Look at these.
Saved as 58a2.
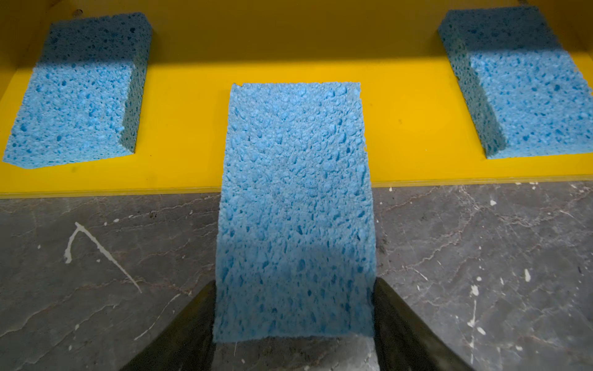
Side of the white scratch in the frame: left.
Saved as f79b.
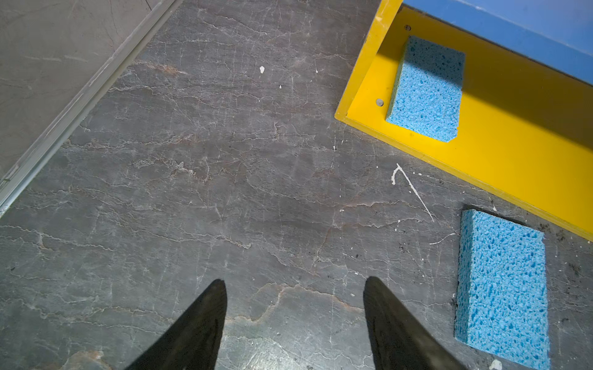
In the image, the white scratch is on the right.
